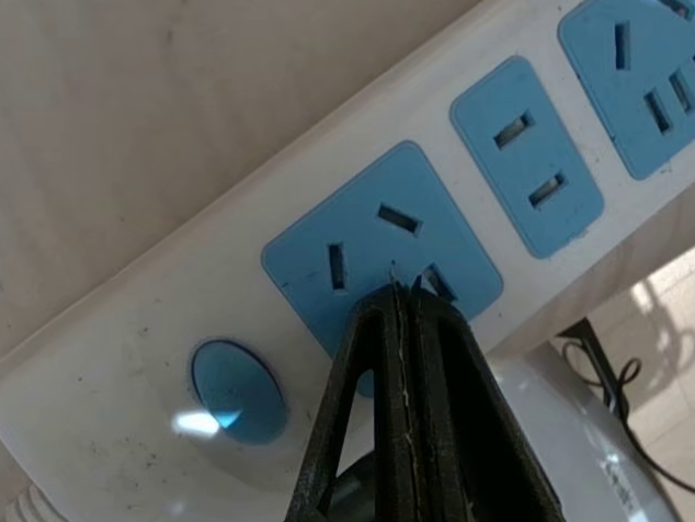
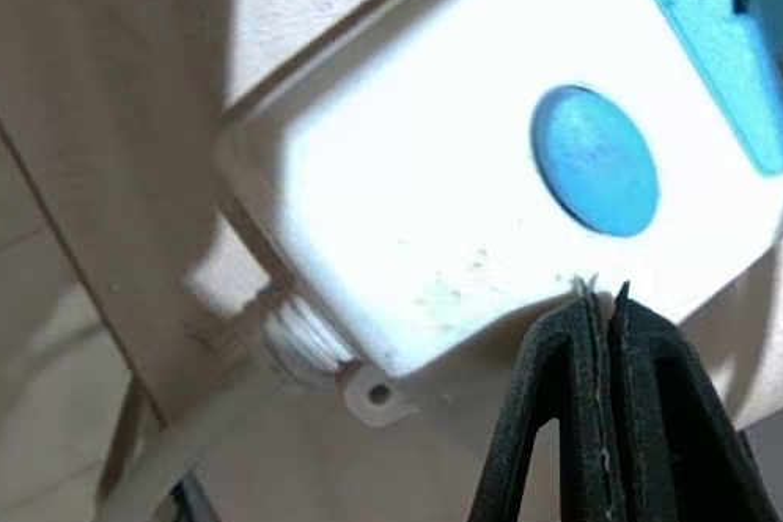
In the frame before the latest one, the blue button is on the left.
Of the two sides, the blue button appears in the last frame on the right.
